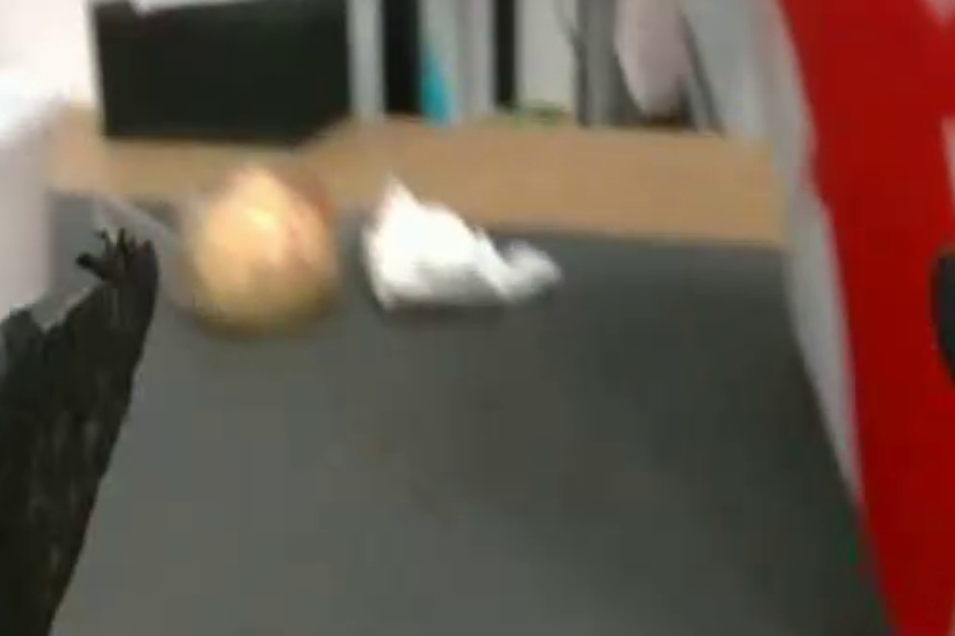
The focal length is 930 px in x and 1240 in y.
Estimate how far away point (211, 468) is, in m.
0.371
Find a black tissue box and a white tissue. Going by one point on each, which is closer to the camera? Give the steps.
Black tissue box: pixel (254, 65), depth ≈ 77.9 cm
White tissue: pixel (426, 256), depth ≈ 47.6 cm
Comparison: 47.6 < 77.9
Closer: white tissue
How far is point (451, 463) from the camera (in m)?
0.369
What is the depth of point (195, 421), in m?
0.404
